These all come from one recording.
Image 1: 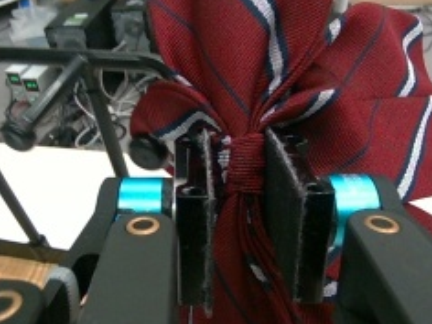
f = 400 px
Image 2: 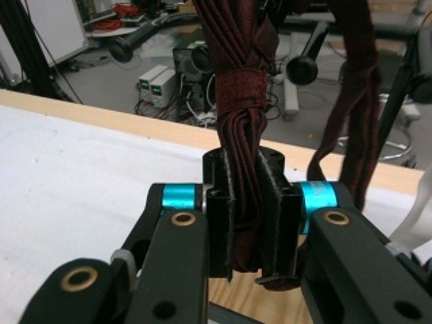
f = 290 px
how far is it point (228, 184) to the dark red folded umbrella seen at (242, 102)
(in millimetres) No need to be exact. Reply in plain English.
I'd say 25 mm.
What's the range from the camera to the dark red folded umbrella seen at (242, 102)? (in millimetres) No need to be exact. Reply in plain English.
The depth is 87 mm.
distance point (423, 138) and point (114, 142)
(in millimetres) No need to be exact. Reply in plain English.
It's about 1561 mm.
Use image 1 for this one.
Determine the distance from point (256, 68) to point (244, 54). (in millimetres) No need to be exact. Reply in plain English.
I'd say 4 mm.
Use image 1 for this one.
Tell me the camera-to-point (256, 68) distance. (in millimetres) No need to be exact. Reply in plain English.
It's roughly 85 mm from the lens.
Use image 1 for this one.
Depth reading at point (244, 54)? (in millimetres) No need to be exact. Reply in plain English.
It's roughly 83 mm from the lens.
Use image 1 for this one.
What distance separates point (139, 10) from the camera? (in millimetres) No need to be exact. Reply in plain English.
It's about 1591 mm away.
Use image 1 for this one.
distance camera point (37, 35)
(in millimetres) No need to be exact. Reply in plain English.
Point (37, 35) sits about 2189 mm away.
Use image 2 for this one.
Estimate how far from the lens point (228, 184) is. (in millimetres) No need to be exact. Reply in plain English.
The depth is 84 mm.
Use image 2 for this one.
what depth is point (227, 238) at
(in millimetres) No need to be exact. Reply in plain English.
Depth: 79 mm.
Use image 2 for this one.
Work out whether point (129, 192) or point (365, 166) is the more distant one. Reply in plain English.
Point (129, 192) is the farther one.
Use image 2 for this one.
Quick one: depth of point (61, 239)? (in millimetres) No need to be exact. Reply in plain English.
That's 283 mm.
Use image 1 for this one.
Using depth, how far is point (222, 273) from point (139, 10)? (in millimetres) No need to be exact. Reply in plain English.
approx 1661 mm
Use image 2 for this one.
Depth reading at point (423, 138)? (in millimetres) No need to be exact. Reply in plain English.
The camera is 1447 mm from point (423, 138).
